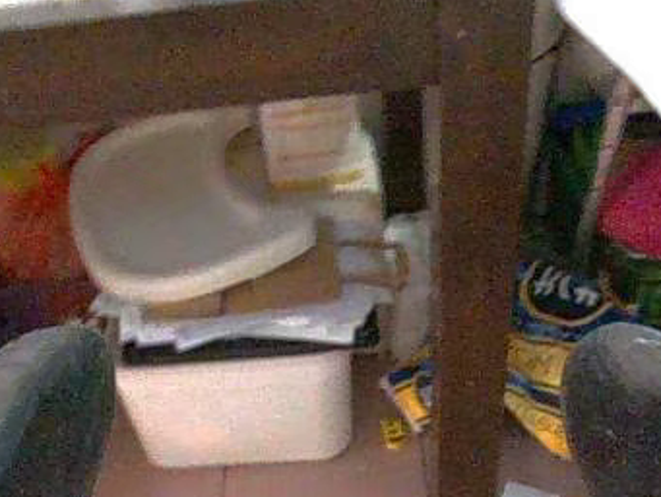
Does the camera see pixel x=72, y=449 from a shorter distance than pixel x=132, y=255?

Yep.

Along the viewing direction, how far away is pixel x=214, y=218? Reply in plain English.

The camera is separated from pixel x=214, y=218 by 40.0 inches.

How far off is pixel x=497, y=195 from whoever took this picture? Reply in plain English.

The camera sees pixel x=497, y=195 at a depth of 23.5 inches.

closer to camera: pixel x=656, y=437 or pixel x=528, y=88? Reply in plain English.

Of pixel x=656, y=437 and pixel x=528, y=88, the camera is closer to pixel x=656, y=437.

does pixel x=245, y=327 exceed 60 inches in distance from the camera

Nope.

